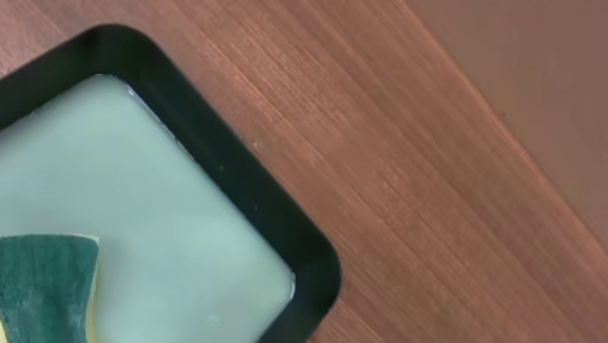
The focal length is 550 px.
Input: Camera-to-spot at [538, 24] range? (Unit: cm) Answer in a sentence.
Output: Relative to the camera, the spot at [538, 24] sits at a depth of 42.3cm.
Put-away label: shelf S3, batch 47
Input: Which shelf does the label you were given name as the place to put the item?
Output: The label says it goes on shelf S3.
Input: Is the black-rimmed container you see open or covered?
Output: Open
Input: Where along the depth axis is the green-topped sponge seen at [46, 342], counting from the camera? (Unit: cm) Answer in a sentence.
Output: The range from the camera to the green-topped sponge seen at [46, 342] is 21.8cm.
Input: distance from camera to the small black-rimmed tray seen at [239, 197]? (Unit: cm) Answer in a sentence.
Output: The small black-rimmed tray seen at [239, 197] sits 31.2cm from the camera.
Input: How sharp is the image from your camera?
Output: Slightly soft and blurry
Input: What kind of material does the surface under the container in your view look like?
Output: Wood
